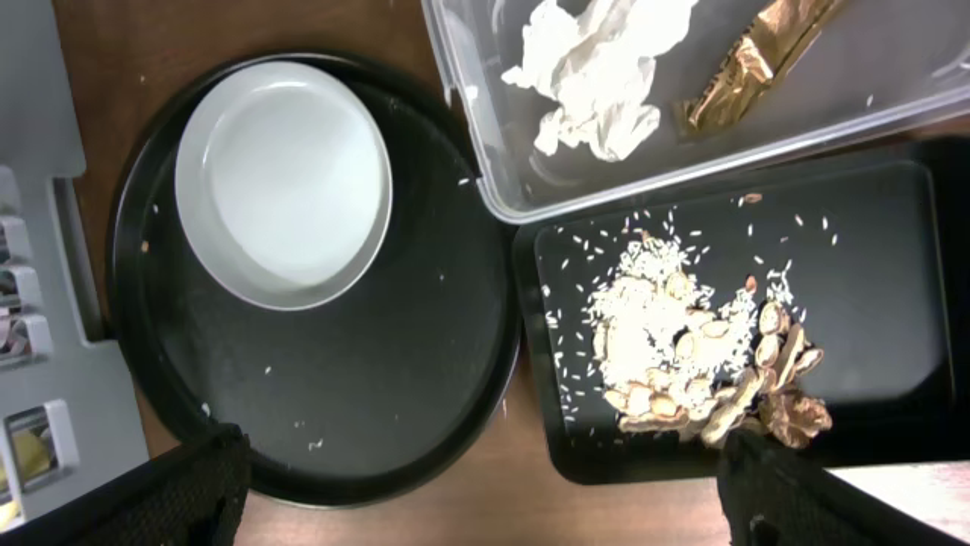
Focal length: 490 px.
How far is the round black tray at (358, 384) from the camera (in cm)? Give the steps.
Real span ≈ 36.4 cm
Edges: (214, 72), (406, 489)
Apparent span = √((406 - 214)² + (489 - 72)²) = 459 px
Distance = focal length · real span / apparent span = 490 · 36.4 / 459 = 38.9 cm
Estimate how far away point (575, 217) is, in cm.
35.1
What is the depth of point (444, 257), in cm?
37.6
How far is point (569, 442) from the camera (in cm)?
36.6
